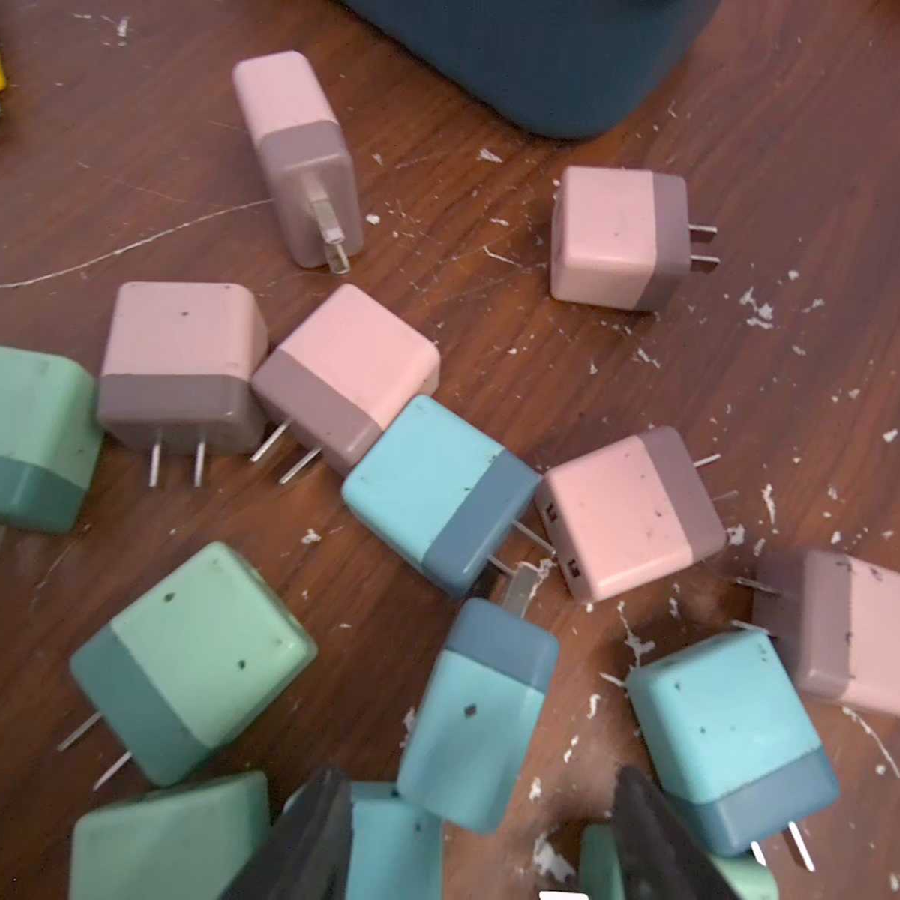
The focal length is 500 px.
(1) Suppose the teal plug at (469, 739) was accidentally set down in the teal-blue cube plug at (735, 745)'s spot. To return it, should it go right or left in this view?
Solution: left
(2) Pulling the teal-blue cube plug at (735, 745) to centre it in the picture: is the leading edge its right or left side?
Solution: left
